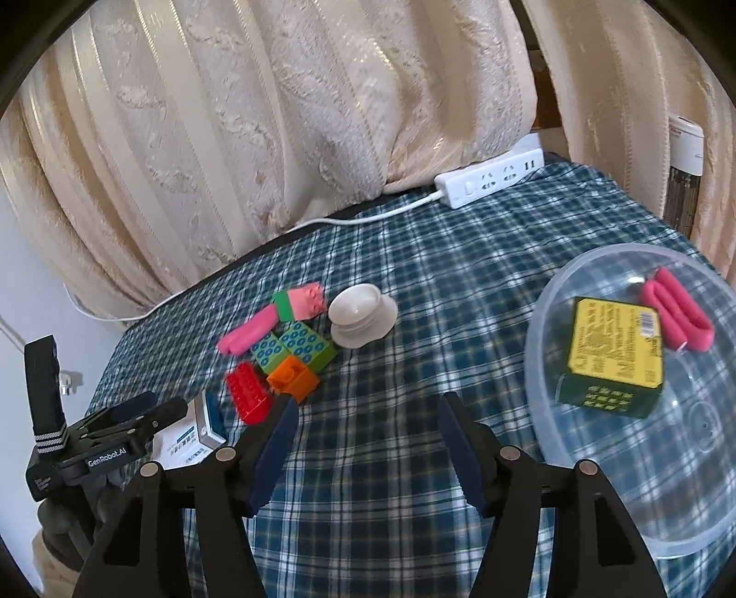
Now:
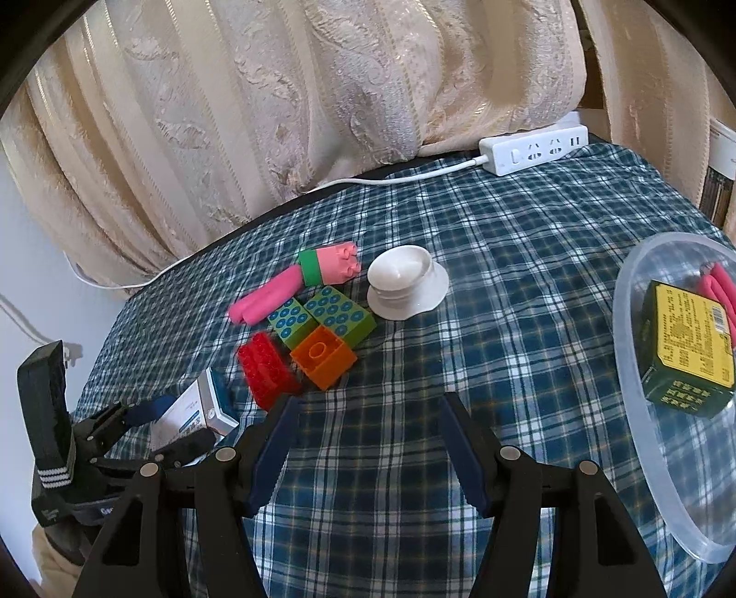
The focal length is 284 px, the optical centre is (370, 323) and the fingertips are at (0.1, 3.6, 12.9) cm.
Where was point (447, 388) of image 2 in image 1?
[388, 402]
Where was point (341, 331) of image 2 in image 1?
[307, 359]
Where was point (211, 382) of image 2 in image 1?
[205, 403]
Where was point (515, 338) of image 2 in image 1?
[447, 358]
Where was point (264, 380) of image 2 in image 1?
[248, 401]
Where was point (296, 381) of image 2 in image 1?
[272, 400]
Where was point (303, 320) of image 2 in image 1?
[278, 351]
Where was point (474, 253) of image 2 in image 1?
[422, 286]
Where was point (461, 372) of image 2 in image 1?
[401, 388]
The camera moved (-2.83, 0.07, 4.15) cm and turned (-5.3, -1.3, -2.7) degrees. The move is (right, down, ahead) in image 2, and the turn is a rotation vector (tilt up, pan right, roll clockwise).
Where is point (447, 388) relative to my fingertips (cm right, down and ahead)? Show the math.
In image 1: (388, 402)
Lens distortion: small
With the camera's turn undone = (388, 402) rotated by (5.3, 1.3, 2.7) degrees = (391, 375)
Shift in x = 391 - 447 = -56 px
Pixels from centre = 391 - 370 = 21 px
Depth = (focal length * move right - pixels from centre * move ahead) / shift = (284 * (-2.83) - 21 * 4.15) / (-56) = (-803.72 - 87.15) / (-56) = -890.87 / (-56) = 15.9 cm
Right of the camera: about 4.5 cm
Down from the camera: about 3.8 cm
Offset = (right, down, depth) - fingertips = (4.5, 3.8, 15.9) - (0.1, 3.6, 12.9) = (4.4, 0.2, 3.0) cm
Is that point where the fingertips would close? no
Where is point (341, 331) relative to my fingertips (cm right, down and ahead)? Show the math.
In image 1: (307, 359)
Lens distortion: small
With the camera's turn undone = (307, 359) rotated by (5.3, 1.3, 2.7) degrees = (313, 330)
Shift in x = 313 - 341 = -28 px
Pixels from centre = 313 - 370 = -57 px
Depth = (focal length * move right - pixels from centre * move ahead) / shift = (284 * (-2.83) - (-57) * 4.15) / (-28) = (-803.72 - (-236.55)) / (-28) = -567.17 / (-28) = 20.3 cm
Right of the camera = (x - centre x) * depth / focal length = (341 - 370) * 20.3 / 284 = -2.1 cm
Down from the camera = (y - centre y) * depth / focal length = (331 - 323) * 20.3 / 284 = 0.6 cm
Offset = (right, down, depth) - fingertips = (-2.1, 0.6, 20.3) - (0.1, 3.6, 12.9) = (-2.2, -3.0, 7.4) cm
Is that point where the fingertips would close? no
